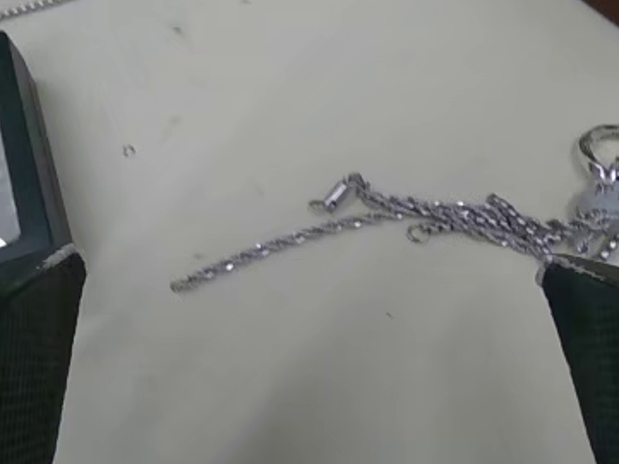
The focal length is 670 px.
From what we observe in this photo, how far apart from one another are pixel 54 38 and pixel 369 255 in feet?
0.362

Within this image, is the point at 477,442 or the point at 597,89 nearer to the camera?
the point at 477,442

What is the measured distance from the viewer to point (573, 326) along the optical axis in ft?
0.317

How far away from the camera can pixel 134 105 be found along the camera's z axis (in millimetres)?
175

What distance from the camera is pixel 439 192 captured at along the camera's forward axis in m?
0.162

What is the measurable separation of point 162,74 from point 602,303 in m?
0.130

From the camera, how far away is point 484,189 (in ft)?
0.531

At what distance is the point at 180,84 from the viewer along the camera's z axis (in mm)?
177

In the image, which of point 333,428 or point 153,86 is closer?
point 333,428

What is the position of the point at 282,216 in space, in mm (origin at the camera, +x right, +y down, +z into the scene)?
(-7, -4, 160)

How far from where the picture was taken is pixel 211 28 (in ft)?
0.608

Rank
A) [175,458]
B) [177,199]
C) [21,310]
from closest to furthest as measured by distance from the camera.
[21,310]
[175,458]
[177,199]

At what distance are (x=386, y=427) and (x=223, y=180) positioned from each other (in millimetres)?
69

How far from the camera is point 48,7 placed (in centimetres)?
19.0

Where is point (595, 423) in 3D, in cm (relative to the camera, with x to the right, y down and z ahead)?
(3.8, 2.5, 9.1)

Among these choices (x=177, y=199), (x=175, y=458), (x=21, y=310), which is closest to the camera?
(x=21, y=310)

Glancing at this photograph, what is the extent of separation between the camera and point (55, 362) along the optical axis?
0.087 metres

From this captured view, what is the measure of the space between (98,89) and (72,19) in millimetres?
28

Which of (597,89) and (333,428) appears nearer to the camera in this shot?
(333,428)

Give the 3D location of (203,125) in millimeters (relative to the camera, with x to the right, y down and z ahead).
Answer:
(-28, -27, 171)

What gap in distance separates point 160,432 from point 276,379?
0.087 ft

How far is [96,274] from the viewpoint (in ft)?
0.505

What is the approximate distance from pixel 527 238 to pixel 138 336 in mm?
90
